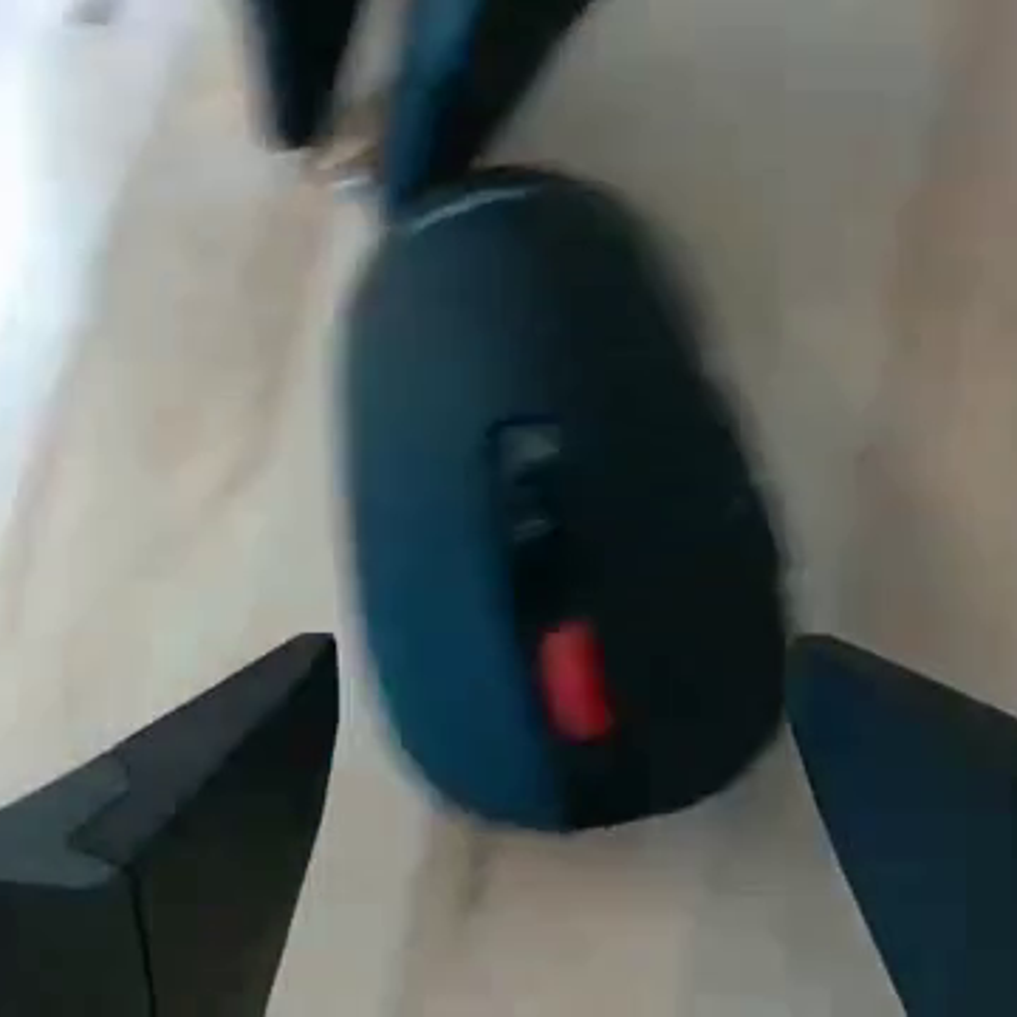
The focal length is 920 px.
Q1. If the gripper fingers can only open to 7.5 centimeters, is the dark computer mouse too wide to fit between them?
A1. no

Q2. Assuming the red scroll wheel stays put, should the dark computer mouse be carried down or up in the picture to reach it?
A2. down

